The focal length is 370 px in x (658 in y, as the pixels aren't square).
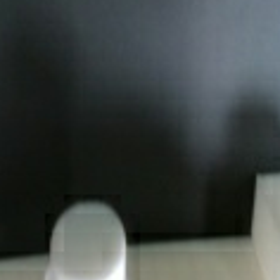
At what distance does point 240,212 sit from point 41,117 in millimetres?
74

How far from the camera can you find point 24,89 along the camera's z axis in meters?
0.115

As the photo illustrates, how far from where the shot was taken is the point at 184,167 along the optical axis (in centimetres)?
13.2

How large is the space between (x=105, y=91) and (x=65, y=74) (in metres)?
0.013

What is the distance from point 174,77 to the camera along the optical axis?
0.122 m

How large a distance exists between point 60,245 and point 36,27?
3.9 centimetres

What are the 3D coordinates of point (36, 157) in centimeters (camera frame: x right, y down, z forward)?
(-3.4, 0.3, 12.2)

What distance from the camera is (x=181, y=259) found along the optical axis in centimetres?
13.5

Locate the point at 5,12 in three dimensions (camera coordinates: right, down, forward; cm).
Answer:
(-4.0, -2.1, 10.8)

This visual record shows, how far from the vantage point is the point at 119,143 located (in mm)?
126

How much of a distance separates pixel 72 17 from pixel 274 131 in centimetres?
7.2

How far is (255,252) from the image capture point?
139 millimetres

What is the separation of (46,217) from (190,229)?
0.052 meters

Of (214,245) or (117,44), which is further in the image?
(214,245)

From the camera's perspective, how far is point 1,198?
4.89 inches

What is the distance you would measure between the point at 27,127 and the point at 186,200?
57 millimetres

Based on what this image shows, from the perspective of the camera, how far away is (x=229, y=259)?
137 millimetres

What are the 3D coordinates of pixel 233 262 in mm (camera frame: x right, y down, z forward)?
(33, 24, 136)

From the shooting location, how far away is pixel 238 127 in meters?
0.131
